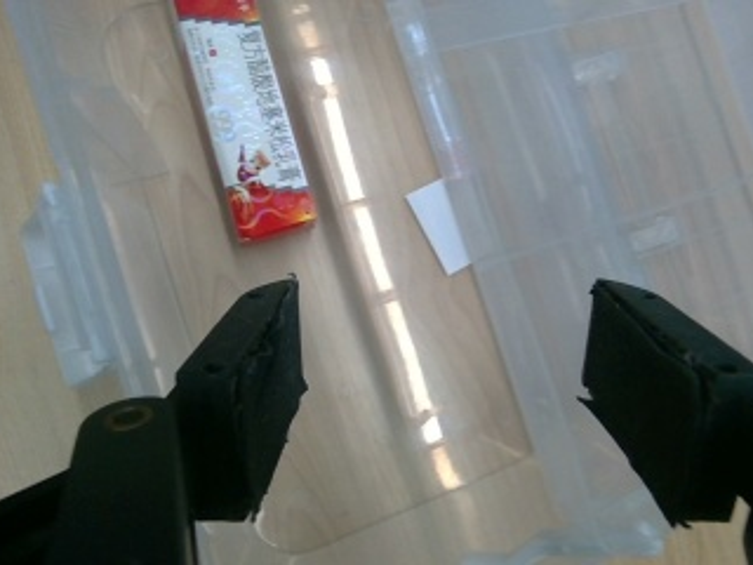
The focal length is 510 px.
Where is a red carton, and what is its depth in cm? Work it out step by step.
Pixel: (269, 194)
Endpoints: (207, 123), (284, 100)
Size in the image = √((284 − 207)² + (123 − 100)²) = 80 px
Real size ≈ 3.9 cm
Depth = focal length × real size / size in the image = 510 × 3.9 / 80 = 24.9 cm
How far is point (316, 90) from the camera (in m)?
0.291
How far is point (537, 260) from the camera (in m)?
0.309
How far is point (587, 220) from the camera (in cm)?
31.9
